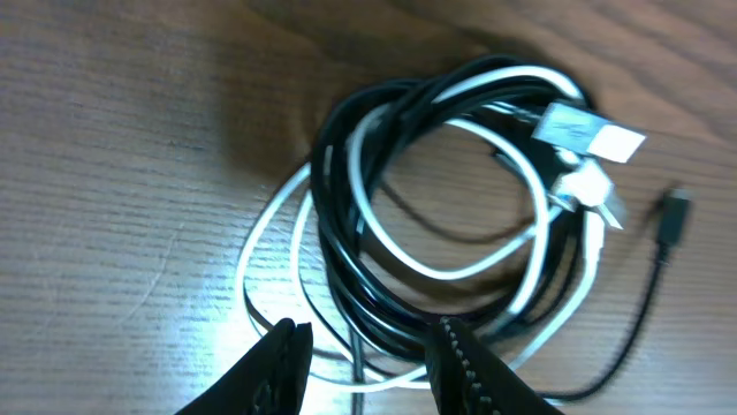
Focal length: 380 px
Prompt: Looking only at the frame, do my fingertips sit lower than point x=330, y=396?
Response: No

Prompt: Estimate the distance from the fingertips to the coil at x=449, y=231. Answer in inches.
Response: Roughly 2.7 inches

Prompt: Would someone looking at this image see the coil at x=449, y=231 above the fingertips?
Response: Yes

